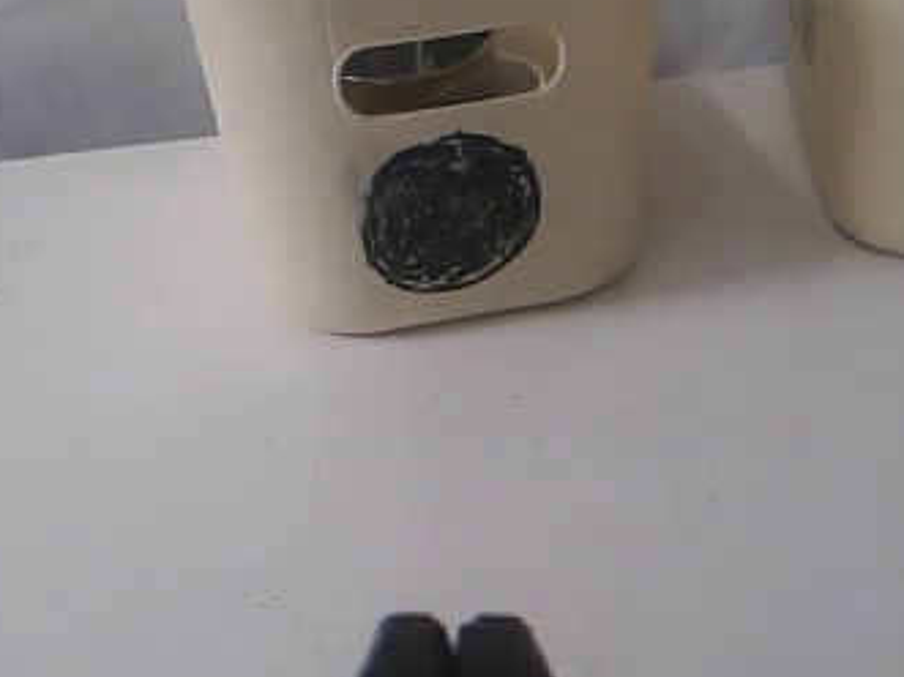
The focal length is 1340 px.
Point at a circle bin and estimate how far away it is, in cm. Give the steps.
Location: (400, 208)
Edges: (213, 100), (652, 38)
Apparent size = sqrt((652 - 213)^2 + (100 - 38)^2) = 443 px
True size: about 15.8 cm
Distance from the camera = focal length * true size / apparent size = 1340 * 15.8 / 443 = 47.8 cm
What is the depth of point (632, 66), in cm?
48.6
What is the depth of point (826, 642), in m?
0.36
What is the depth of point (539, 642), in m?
0.37
